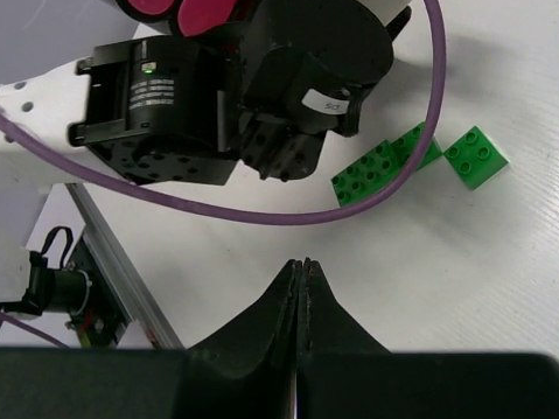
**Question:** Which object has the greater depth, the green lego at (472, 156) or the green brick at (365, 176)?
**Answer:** It's the green brick.

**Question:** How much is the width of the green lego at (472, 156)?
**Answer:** Around 1.2 inches across.

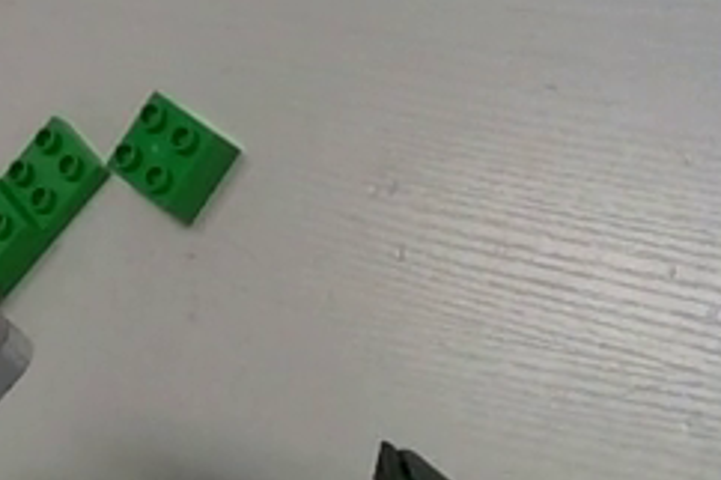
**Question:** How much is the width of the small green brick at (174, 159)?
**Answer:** Around 1.4 inches across.

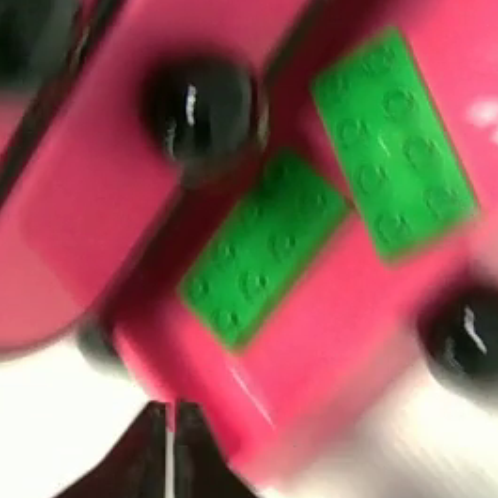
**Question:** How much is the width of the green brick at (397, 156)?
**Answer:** Around 1.2 inches across.

